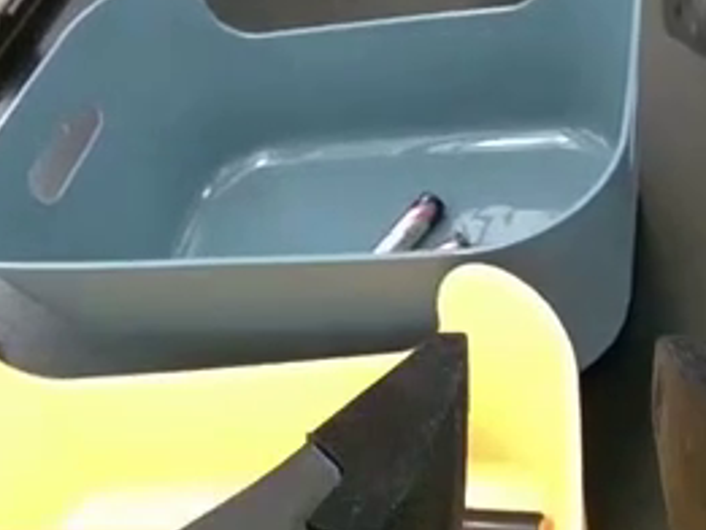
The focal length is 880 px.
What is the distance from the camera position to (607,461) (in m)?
0.345

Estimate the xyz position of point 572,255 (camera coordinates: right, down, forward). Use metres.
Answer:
(0.075, -0.003, 0.291)

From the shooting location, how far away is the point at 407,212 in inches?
18.25

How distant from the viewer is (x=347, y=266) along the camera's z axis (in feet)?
0.983

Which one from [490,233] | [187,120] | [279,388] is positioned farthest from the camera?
[187,120]

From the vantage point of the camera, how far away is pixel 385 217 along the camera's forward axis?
0.478 metres

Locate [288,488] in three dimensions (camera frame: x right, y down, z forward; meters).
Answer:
(-0.005, 0.017, 0.069)

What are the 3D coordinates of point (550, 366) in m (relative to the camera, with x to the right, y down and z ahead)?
(0.059, 0.030, 0.256)

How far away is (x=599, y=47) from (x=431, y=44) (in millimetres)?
91

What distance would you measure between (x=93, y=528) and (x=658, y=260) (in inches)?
10.98

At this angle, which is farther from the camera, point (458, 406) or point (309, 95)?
point (309, 95)

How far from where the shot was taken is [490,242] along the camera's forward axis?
440 mm

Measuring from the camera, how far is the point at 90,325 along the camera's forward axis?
1.249 feet

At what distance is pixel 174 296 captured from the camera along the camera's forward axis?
1.131ft

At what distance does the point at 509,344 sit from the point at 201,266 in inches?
4.53

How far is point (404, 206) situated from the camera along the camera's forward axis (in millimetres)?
480

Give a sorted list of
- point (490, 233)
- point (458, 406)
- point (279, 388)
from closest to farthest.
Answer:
point (458, 406)
point (279, 388)
point (490, 233)

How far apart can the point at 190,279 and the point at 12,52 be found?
527mm

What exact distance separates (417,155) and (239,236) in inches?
4.36

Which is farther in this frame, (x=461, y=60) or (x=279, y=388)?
(x=461, y=60)

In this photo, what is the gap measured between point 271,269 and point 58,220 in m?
0.171

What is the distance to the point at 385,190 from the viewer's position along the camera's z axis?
1.618ft
